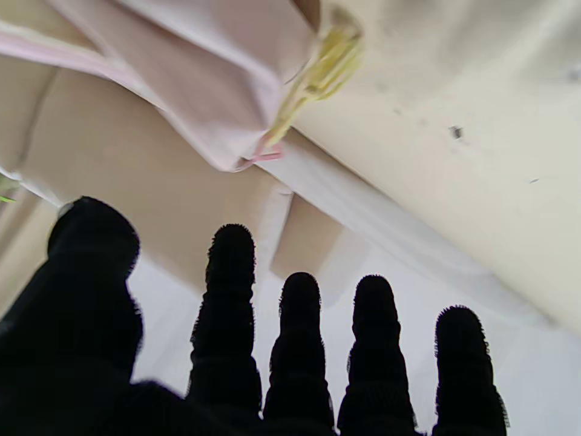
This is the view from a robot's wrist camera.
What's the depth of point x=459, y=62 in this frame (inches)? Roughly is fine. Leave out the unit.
7
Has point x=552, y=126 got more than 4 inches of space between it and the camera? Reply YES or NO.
YES
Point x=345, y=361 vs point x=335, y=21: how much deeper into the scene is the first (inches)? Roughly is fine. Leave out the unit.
11
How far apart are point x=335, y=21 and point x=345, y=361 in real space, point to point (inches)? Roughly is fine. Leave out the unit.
17
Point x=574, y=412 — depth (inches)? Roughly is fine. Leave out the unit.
17
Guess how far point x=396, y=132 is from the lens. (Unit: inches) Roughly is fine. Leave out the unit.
12
